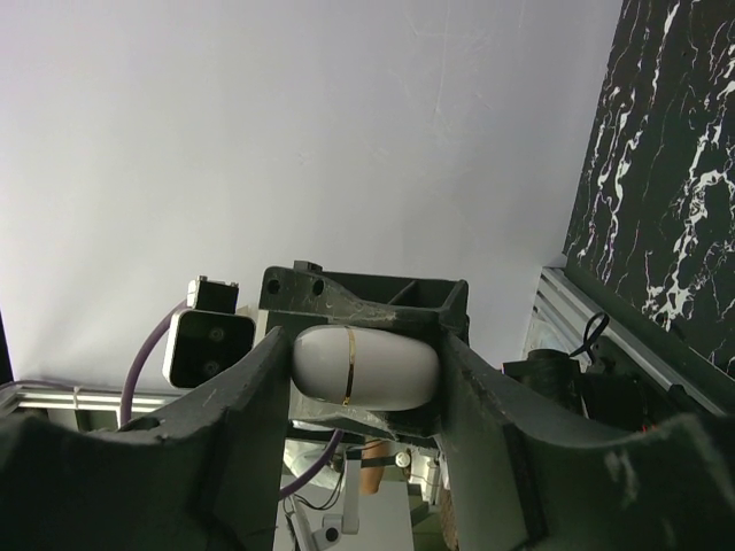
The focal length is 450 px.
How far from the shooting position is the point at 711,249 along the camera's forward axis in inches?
15.76

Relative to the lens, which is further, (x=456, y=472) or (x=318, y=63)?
(x=318, y=63)

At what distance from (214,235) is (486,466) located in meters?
0.697

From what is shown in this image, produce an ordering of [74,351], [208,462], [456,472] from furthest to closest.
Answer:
[74,351] > [456,472] > [208,462]

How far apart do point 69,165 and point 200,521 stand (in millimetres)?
766

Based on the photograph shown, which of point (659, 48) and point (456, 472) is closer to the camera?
point (456, 472)

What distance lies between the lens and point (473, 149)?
2.203ft

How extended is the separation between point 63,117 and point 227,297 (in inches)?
22.90

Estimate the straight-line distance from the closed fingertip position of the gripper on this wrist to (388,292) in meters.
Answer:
0.064

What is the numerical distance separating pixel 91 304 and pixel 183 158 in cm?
30.5

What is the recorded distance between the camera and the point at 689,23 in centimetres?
44.6

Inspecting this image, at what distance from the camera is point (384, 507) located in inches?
106.74

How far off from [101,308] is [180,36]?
452 millimetres

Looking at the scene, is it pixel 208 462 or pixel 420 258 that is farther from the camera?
pixel 420 258

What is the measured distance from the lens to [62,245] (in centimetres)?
71.1

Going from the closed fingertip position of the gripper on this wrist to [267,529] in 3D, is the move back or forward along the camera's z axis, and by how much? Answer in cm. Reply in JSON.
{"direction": "back", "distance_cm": 5.3}

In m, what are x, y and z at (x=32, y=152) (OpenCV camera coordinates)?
(-0.501, -0.190, 0.657)

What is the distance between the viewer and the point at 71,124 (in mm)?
644

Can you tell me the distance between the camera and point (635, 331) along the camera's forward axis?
1.658ft

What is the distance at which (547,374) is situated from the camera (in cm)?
43.6

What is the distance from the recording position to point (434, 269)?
74.3 centimetres

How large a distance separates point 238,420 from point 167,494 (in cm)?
2.5

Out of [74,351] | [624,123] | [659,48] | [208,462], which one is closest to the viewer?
[208,462]

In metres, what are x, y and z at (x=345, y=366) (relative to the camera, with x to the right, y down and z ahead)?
(-0.007, 0.023, 0.121)

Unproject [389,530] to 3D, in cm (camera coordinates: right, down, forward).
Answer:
(10.6, 148.5, 264.6)

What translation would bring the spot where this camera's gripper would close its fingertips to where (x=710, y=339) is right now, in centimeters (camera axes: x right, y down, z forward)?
(30.3, 3.3, 24.7)

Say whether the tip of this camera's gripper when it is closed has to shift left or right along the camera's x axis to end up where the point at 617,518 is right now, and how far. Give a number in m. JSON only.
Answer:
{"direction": "right", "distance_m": 0.026}
